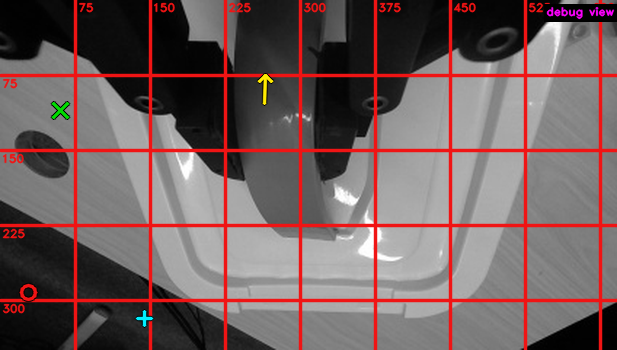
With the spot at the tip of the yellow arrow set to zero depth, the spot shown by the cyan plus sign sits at 1.299 m.
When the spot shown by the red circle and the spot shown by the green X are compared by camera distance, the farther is the spot shown by the red circle.
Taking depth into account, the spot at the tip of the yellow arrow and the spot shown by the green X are 0.284 m apart.
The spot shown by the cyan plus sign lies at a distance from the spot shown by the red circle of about 0.504 m.
